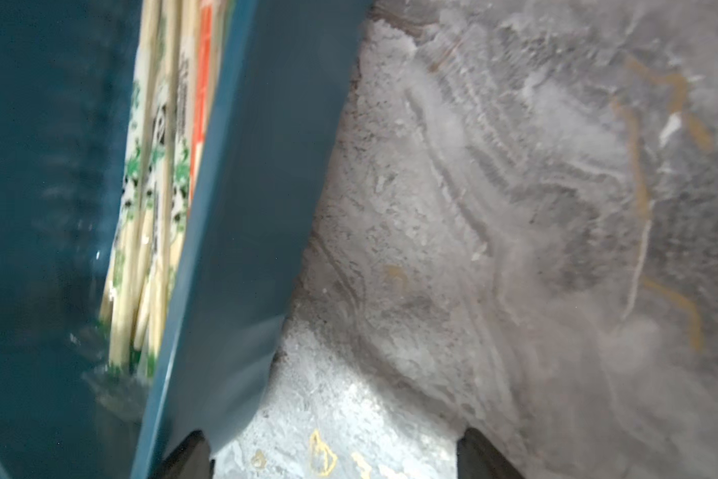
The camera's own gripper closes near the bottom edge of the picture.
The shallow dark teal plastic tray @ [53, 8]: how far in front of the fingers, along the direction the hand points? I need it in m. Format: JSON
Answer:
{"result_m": 0.118}
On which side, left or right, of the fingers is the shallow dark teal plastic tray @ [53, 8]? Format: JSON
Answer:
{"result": "left"}
